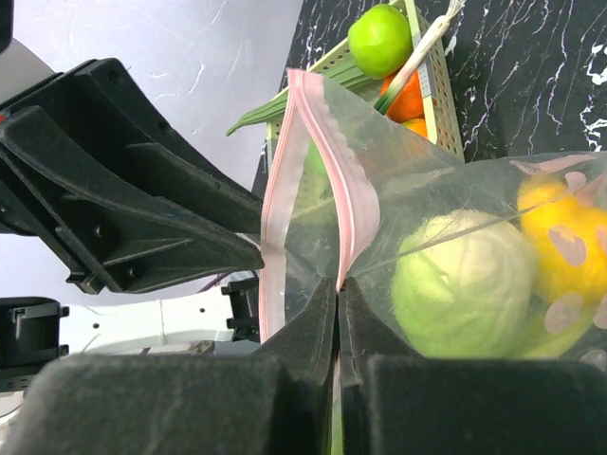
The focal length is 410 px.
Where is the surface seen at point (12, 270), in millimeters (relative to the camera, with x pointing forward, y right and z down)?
(703, -465, 70)

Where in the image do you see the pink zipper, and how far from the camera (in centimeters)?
(343, 204), 14.1 centimeters

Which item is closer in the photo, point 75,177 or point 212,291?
point 75,177

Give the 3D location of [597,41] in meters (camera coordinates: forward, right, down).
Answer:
(0.366, 0.281, -0.179)

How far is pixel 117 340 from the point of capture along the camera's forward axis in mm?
499

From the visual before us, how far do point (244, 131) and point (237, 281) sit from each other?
1.156 ft

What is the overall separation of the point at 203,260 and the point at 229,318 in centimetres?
34.4

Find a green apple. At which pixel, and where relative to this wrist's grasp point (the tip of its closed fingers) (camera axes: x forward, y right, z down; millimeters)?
(381, 38), offset (300, 74, -230)

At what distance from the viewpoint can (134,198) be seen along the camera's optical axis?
19.4 cm

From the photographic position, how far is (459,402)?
0.031 m

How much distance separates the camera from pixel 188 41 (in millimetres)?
736

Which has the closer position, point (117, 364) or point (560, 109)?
point (117, 364)

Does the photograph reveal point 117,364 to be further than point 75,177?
No

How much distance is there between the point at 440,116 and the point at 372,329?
0.403m

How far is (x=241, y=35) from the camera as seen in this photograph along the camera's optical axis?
779 millimetres

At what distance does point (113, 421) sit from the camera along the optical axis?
0.033m

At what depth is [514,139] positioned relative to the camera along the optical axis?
1.383ft

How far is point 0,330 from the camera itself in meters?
0.459

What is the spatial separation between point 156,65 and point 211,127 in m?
0.138

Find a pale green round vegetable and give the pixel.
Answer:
[462,284]
